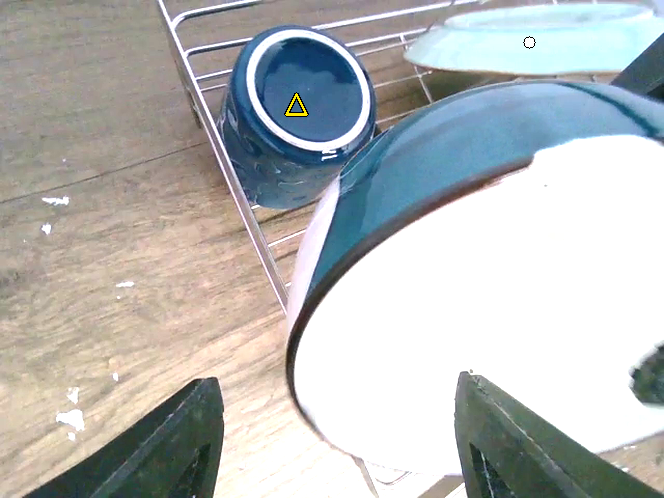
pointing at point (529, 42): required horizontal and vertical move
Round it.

right: 12 cm and up: 9 cm

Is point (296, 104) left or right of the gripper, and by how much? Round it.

left: 2 cm

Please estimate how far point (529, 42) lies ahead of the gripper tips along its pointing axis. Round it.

about 21 cm

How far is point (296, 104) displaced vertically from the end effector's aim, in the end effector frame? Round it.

up: 5 cm

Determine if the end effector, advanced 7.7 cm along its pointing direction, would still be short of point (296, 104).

yes

